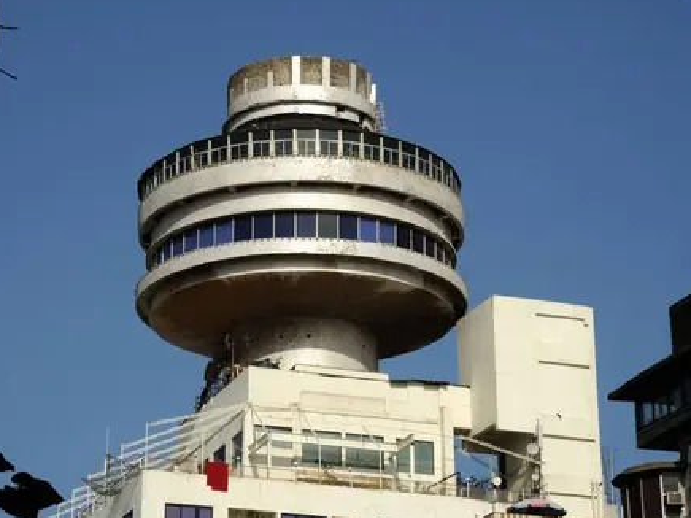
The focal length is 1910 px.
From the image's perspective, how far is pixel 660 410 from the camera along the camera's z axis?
67565mm

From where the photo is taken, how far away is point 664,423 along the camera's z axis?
219ft

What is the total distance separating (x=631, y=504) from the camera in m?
63.5

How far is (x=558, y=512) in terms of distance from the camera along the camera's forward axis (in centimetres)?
7723

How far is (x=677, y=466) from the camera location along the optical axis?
62.9 m

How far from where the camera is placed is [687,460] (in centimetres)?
6285

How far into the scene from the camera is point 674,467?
62844 mm
